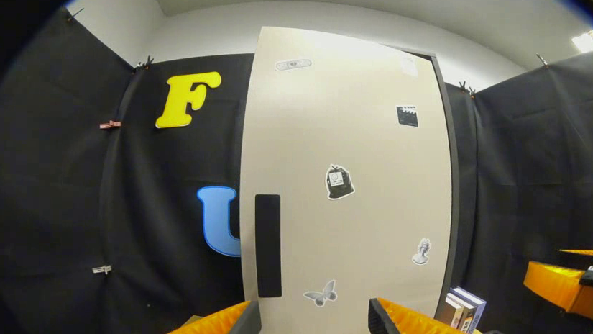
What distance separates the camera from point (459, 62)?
3.544 ft

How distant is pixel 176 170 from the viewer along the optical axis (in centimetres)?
83.7

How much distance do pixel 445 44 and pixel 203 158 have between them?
160.7cm

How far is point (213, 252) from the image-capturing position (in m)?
0.780

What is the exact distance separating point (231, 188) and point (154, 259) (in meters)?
0.488

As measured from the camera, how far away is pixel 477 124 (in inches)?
41.44

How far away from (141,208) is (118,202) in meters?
0.134

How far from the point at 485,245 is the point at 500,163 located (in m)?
0.532

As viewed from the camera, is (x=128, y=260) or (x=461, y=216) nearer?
(x=128, y=260)

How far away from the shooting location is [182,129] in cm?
87.5

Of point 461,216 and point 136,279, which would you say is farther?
point 461,216

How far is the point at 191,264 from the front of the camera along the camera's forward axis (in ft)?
2.515

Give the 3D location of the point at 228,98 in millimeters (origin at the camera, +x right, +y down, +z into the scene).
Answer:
(-297, -340, 934)

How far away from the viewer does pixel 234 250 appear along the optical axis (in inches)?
30.73

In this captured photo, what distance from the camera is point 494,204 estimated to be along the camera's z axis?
34.58 inches

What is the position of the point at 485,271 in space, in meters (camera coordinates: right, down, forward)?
(1.000, 0.592, 0.784)

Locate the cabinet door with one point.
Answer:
(351, 220)

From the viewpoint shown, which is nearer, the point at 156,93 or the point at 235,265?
the point at 235,265
